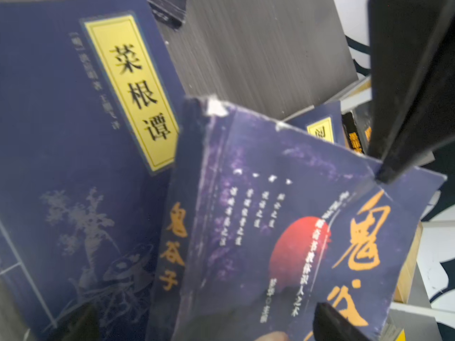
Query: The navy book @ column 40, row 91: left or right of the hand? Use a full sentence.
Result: From the hand's current position, the navy book @ column 40, row 91 is to the left.
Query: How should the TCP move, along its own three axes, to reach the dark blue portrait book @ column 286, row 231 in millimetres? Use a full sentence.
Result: Seen from the gripper's frame, the fingertips reach the dark blue portrait book @ column 286, row 231 by moving 30 mm to the right, 30 mm up and 10 mm forward.
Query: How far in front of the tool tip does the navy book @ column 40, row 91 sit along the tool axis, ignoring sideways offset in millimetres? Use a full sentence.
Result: The approach-axis offset between the TCP and the navy book @ column 40, row 91 is 72 mm.
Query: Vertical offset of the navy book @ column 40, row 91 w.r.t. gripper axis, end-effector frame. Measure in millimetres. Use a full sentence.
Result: For the arm to point straight at the navy book @ column 40, row 91, its up/down shift in the gripper's own frame is 69 mm up.
